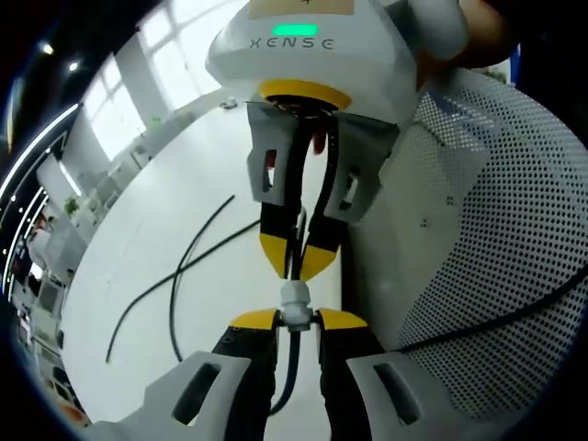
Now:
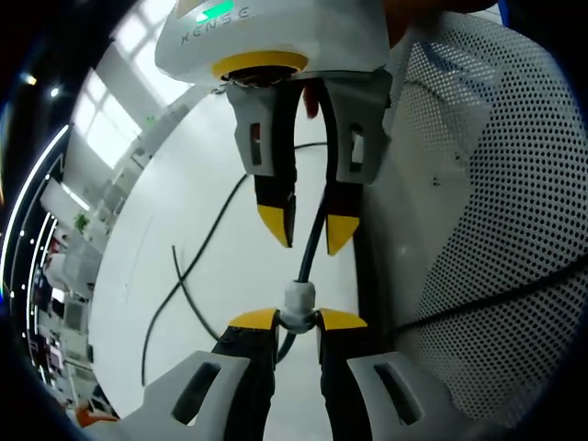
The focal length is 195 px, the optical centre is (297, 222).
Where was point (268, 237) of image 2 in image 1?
[256, 258]
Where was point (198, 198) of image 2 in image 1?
[192, 209]
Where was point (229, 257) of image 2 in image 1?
[214, 272]
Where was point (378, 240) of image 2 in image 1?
[361, 273]
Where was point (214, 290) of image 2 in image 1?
[195, 301]
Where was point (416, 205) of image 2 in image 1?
[402, 243]
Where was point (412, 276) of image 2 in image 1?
[392, 309]
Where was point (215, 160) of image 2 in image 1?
[214, 175]
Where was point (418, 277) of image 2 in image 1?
[397, 310]
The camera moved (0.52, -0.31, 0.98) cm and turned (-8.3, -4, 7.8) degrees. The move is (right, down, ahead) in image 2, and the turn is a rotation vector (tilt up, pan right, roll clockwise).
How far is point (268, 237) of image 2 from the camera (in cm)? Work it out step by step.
Match in image 1: (256, 258)
Lens distortion: small
With the camera's turn undone = (256, 258) rotated by (8.3, 4, -7.8) degrees = (274, 233)
Disparity in x = 274 - 268 = 6 px, too small to triangulate
Depth ≈ 26.9 cm
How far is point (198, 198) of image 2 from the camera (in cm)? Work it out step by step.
Match in image 1: (192, 209)
Lens distortion: too large to triangulate
Depth ≈ 40.3 cm
